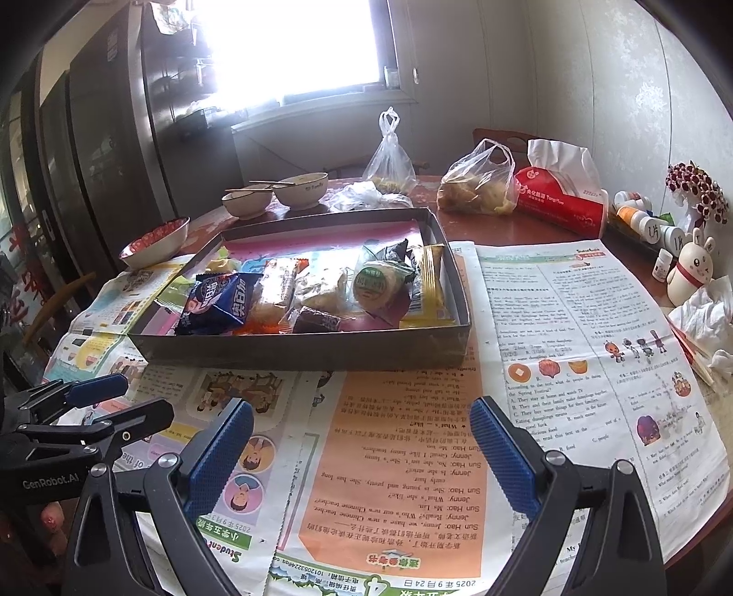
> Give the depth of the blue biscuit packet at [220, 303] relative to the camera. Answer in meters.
0.194
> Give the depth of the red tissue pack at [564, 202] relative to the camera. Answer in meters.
0.342
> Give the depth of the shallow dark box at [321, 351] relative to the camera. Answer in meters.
0.188
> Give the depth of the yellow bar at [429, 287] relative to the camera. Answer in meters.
0.203
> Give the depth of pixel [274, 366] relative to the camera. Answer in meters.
0.206
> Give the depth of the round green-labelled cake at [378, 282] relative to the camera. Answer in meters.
0.212
